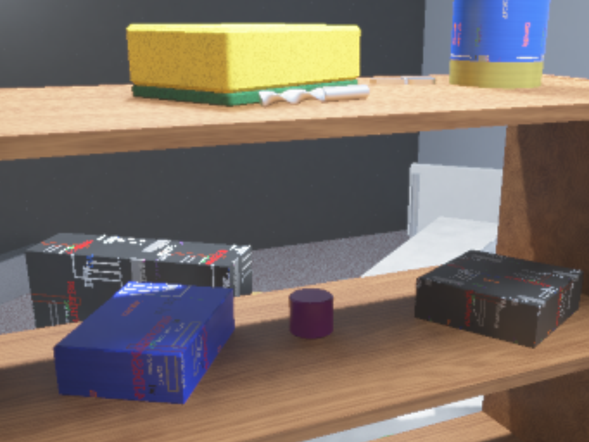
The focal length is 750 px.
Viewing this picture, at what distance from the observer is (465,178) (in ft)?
8.227

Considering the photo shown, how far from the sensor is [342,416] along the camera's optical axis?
0.360 m

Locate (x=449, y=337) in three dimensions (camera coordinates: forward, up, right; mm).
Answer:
(450, -71, 95)

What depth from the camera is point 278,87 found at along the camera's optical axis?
380 mm

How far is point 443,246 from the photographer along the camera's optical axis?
1.658 meters

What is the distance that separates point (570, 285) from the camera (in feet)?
1.531

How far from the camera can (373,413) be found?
14.46 inches

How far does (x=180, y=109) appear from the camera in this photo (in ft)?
1.131

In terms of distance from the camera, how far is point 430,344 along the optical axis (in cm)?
44.1

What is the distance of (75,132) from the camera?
0.280m
